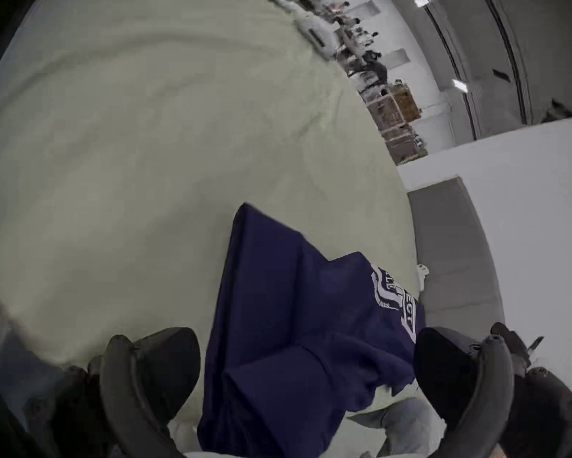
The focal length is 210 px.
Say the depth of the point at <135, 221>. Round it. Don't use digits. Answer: ten centimetres
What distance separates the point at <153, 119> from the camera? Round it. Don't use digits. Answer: twelve centimetres
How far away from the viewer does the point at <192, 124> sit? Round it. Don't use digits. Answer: fourteen centimetres
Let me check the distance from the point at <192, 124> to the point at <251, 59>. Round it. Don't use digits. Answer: seventeen centimetres
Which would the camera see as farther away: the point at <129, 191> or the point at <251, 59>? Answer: the point at <251, 59>
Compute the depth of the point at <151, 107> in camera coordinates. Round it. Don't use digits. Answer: twelve centimetres
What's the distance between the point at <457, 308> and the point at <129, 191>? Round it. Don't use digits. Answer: ninety-seven centimetres
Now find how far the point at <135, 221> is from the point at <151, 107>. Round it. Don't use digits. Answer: nine centimetres
